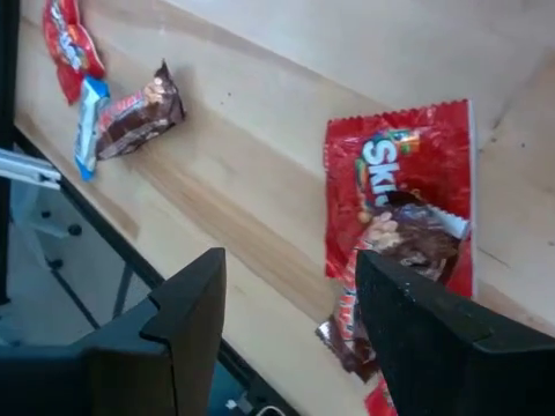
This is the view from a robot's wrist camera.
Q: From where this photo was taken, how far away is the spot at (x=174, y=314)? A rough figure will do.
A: Approx. 7 cm
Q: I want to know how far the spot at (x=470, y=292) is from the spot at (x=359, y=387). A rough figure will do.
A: Approx. 8 cm
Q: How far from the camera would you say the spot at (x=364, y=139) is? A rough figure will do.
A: Approx. 17 cm
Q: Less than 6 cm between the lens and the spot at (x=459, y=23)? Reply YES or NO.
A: NO
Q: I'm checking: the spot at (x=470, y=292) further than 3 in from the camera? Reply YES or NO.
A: YES
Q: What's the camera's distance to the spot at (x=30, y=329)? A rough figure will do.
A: Approx. 289 cm
